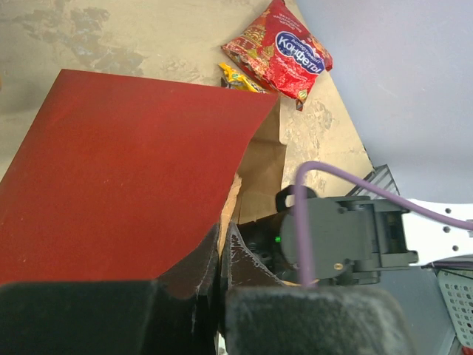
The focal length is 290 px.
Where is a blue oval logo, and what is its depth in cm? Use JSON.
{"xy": [290, 46], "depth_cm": 59.0}
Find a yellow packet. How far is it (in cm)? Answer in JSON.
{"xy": [237, 80], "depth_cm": 54.5}
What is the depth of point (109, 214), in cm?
19.1
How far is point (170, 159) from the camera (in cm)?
20.5
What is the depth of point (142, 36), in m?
0.490
